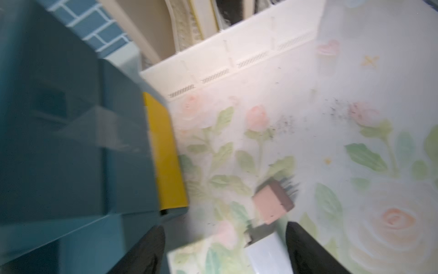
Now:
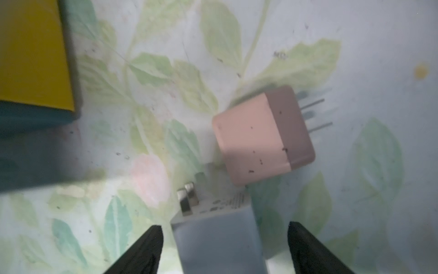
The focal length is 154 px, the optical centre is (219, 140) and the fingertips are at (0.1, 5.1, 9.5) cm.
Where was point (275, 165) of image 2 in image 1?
[280, 211]
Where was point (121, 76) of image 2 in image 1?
[206, 186]
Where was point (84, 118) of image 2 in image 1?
[191, 209]
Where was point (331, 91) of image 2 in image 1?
[295, 175]
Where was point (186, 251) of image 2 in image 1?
[254, 260]
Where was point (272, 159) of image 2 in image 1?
[278, 209]
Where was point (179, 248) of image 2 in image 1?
[251, 259]
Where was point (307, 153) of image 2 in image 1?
[290, 204]
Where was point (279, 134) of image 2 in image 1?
[277, 198]
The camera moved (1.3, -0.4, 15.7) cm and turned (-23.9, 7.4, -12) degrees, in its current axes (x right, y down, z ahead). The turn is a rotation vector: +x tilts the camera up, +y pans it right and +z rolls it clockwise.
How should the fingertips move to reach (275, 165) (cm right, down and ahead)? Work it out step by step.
Same point in image 1: (280, 211)
Lens distortion: small, but non-square pixels can throw off triangulation
Depth by eye ≈ 7.9 cm
Right of the camera = (x − centre x) × depth ÷ focal length = (275 − 219) × 7.9 ÷ 154 = 2.9 cm
Down from the camera = (y − centre y) × depth ÷ focal length = (165 − 140) × 7.9 ÷ 154 = 1.3 cm
From the fingertips = (right, down, depth) − fingertips = (2.9, 1.3, 7.9) − (0.1, 5.1, 9.5) = (2.8, -3.8, -1.6) cm
Between the fingers? no
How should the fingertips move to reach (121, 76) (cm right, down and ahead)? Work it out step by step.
Same point in image 1: (206, 186)
Lens distortion: small
Without the rotation = (206, 186) rotated by (23.9, -7.4, 12) degrees = (184, 115)
Shift in x = 184 − 121 = 63 px
Pixels from centre = 184 − 219 = -35 px
Depth = (focal length × move right − pixels from centre × move ahead) ÷ shift = (154 × 1.3 − (-35) × 15.7) ÷ 63 = (200.2 − (-549.5)) ÷ 63 = 749.7 ÷ 63 = 11.9 cm
Right of the camera ≈ -7.7 cm
Down from the camera ≈ -4.7 cm
From the fingertips = (right, down, depth) − fingertips = (-7.7, -4.7, 11.9) − (0.1, 5.1, 9.5) = (-7.8, -9.8, 2.4) cm
Between the fingers? no
